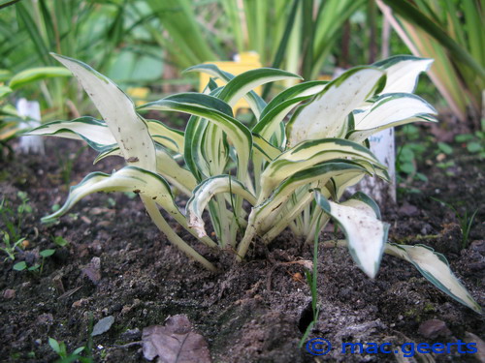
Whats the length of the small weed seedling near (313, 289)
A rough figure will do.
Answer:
78 millimeters.
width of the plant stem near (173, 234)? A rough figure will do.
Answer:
Best guess: 6 millimeters.
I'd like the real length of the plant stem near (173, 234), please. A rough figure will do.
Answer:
It measures roughly 71 millimeters.
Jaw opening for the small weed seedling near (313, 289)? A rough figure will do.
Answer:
It measures about 4 millimeters.
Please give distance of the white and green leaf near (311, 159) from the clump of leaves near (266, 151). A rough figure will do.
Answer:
Just about 60 millimeters.
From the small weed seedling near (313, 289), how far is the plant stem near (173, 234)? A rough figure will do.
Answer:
Just about 114 millimeters.
